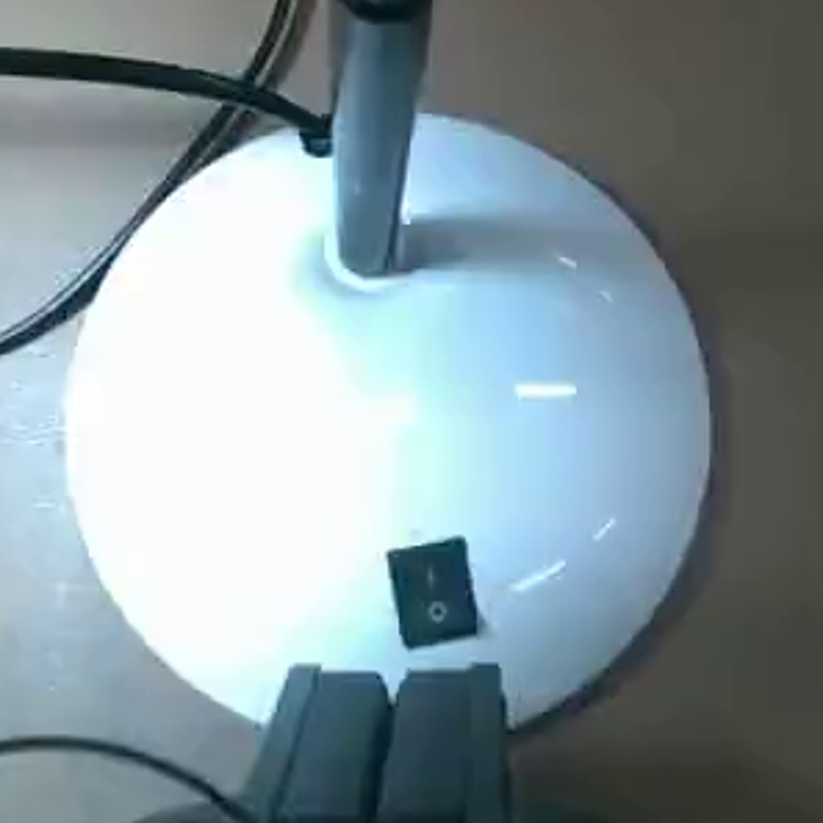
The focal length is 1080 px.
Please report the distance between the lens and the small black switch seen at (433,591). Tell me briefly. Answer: The camera sees the small black switch seen at (433,591) at a depth of 210 millimeters.
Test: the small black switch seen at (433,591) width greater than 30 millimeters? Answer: No.
